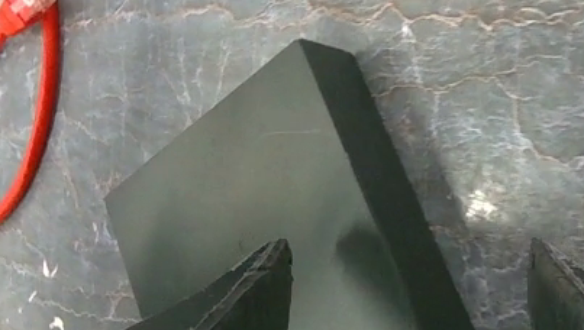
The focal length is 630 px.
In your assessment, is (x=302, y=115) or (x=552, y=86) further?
(x=302, y=115)

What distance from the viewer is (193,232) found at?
0.20 m

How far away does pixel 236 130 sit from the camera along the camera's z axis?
187mm

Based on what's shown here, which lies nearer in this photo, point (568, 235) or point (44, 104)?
point (568, 235)

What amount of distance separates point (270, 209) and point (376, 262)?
3.7 cm

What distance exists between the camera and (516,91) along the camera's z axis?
156 mm

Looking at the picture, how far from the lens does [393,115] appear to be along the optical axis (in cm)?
18.1

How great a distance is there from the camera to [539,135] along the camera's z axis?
151 mm

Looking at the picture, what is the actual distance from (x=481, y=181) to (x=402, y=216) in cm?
2.3

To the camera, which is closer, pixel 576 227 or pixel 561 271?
pixel 561 271

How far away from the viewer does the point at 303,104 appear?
17.0 centimetres

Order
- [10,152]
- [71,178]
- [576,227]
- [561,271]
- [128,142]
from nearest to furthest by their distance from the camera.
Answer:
[561,271] < [576,227] < [128,142] < [71,178] < [10,152]

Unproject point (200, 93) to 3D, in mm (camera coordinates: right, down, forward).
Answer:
(-31, -26, 236)

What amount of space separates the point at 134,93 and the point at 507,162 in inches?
6.24

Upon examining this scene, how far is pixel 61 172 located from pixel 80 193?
16 mm

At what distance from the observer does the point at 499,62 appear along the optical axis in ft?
0.52

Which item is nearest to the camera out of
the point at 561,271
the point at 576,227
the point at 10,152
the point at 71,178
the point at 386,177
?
the point at 561,271

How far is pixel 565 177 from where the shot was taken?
0.15 metres

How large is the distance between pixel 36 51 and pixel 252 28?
134 millimetres

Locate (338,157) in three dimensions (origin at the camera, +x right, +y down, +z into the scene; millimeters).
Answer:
(12, -2, 162)

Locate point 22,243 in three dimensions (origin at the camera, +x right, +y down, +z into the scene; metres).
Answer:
(-0.121, 0.037, 0.316)

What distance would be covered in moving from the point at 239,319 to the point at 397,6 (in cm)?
11.0

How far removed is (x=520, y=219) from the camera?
6.09 inches
